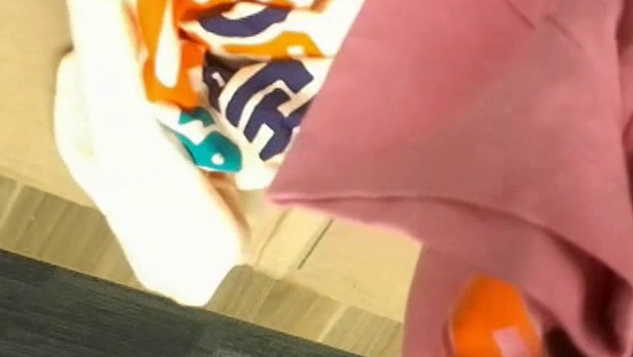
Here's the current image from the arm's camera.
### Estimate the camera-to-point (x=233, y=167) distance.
Its depth is about 0.395 metres.

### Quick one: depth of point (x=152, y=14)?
Roughly 0.352 metres from the viewpoint.

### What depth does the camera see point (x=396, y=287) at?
It's about 0.542 metres away.

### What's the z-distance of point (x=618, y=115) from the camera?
Roughly 0.150 metres.

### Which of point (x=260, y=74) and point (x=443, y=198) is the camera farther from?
Point (x=260, y=74) lies farther out.

